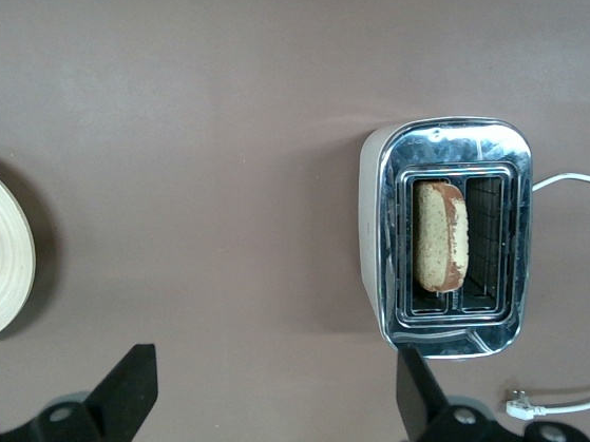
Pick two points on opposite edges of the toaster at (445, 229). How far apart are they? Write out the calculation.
Actual size ~ 24.5 cm
Endpoints: (445, 118), (445, 357)
Size in pixels = 357 - 118 = 239 px
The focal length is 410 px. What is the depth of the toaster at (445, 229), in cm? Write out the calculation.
Depth = focal length * actual size / size in pixels = 410 * 24.5 / 239 = 42.0 cm
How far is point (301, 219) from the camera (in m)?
0.585
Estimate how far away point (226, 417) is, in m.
0.638
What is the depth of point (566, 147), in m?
0.565
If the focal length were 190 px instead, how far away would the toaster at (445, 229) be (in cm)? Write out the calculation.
Depth = focal length * actual size / size in pixels = 190 * 24.5 / 239 = 19.5 cm
